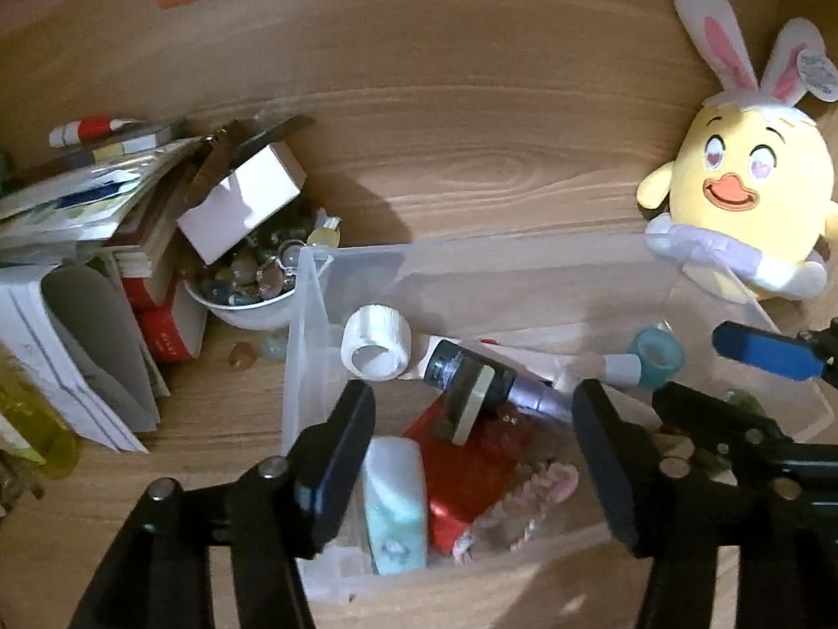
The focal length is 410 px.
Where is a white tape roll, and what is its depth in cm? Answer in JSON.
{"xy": [376, 345], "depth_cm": 20.8}
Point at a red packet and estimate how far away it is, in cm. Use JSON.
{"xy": [468, 472], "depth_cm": 17.1}
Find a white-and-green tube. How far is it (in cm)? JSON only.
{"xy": [396, 505], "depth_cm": 14.1}
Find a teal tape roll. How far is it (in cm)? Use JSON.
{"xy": [658, 355], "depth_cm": 24.3}
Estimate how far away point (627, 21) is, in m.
0.25
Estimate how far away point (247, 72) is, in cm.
20.7
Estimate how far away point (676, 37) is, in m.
0.27
